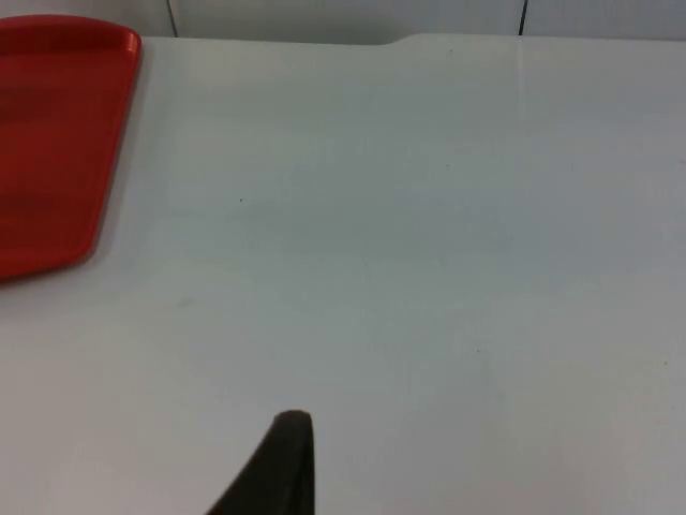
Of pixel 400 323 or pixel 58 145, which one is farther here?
pixel 58 145

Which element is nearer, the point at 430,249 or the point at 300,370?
the point at 300,370

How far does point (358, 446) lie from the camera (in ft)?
1.373

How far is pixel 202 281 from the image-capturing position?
51.6 cm

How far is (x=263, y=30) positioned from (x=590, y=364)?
541mm

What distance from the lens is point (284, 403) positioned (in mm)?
441

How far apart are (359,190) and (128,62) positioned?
32.7 centimetres

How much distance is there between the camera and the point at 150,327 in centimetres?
48.8

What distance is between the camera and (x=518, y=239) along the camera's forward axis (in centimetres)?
52.9

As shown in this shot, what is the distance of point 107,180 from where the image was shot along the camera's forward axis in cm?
58.8

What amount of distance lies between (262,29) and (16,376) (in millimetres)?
490

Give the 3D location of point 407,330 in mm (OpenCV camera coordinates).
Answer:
(48, 40, 476)

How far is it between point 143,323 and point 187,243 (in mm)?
85

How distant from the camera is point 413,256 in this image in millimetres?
522

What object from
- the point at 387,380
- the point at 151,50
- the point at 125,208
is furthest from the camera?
the point at 151,50

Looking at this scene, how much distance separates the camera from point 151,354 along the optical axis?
0.472 meters

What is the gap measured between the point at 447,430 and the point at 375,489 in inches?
2.40

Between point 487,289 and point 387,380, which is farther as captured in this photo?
point 487,289

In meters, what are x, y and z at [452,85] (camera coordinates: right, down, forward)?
(0.114, -0.196, 0.675)

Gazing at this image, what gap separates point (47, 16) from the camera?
729 mm

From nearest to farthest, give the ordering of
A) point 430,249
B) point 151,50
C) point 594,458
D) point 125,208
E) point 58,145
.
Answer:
point 594,458, point 430,249, point 125,208, point 58,145, point 151,50

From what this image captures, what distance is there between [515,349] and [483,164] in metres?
0.200

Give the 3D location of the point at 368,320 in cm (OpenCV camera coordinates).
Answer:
(2.0, 3.3, 48.4)
